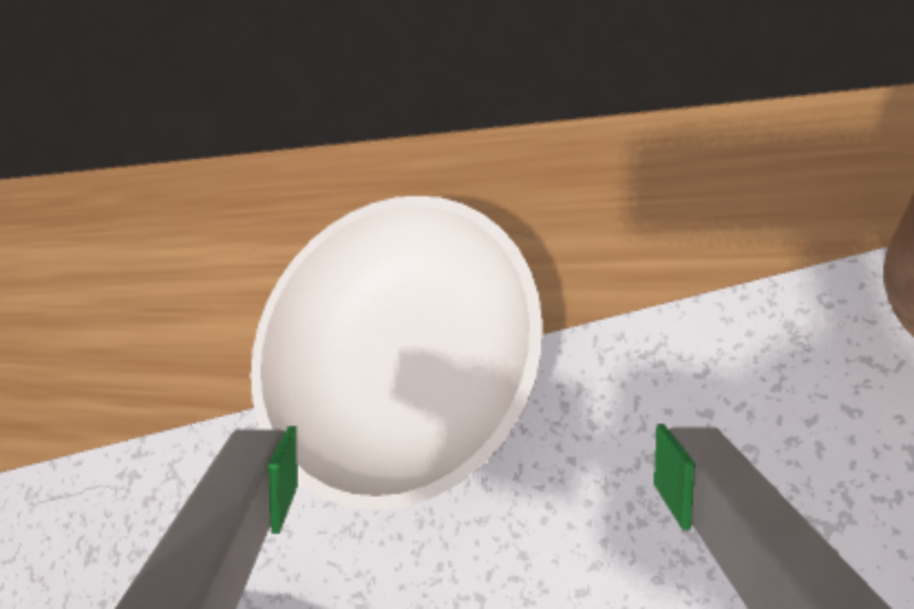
The bowl at (398,351) lies to the gripper's left.
In the pointing direction, the distance still to close between the jaws and the bowl at (398,351) is 6.5 centimeters.
To reach point (533,526), the hand has to go right.
Along the gripper's pointing direction, point (533,526) lies ahead of the fingertips by 3.2 centimeters.
